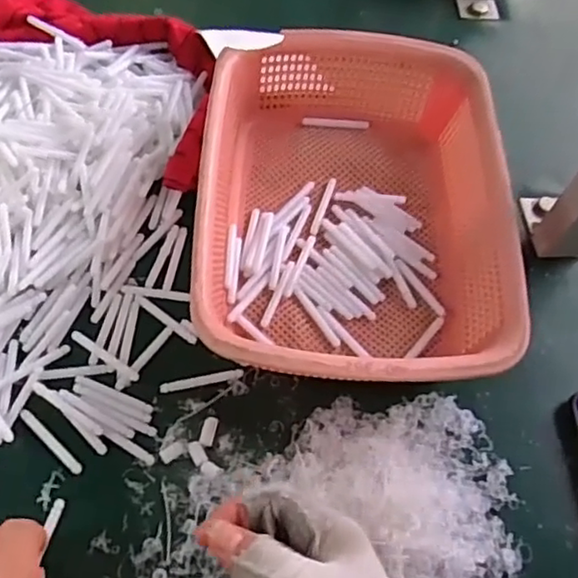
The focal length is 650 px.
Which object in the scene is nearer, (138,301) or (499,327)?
(499,327)

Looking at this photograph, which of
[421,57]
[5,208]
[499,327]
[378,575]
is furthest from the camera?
[421,57]

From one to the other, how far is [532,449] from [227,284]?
0.797ft

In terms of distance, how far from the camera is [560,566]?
0.415m

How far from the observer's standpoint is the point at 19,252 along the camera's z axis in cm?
47.6

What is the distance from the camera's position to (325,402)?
1.483 feet

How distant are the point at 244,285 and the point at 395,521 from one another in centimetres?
19.8

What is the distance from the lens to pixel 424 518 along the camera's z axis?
389mm

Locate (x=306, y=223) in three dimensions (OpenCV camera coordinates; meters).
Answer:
(0.014, -0.053, 0.523)

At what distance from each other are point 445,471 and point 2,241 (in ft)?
1.170

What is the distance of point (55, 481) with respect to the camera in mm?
410

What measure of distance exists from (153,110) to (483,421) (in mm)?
358

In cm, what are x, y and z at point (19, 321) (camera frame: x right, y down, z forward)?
(-19.5, 2.4, 45.8)

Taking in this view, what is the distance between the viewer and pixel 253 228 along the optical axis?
0.515 meters

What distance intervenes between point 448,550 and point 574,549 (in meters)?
0.091

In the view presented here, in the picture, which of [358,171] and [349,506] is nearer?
[349,506]

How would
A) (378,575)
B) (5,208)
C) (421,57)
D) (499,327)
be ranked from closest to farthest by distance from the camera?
1. (378,575)
2. (499,327)
3. (5,208)
4. (421,57)

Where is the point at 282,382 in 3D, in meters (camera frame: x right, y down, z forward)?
(-0.005, 0.066, 0.460)

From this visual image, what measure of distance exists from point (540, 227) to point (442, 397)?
0.176 metres

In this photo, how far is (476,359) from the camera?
1.313 ft

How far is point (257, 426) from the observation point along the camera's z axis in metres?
0.441

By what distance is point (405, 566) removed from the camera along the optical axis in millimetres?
387

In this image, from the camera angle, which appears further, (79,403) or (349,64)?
(349,64)
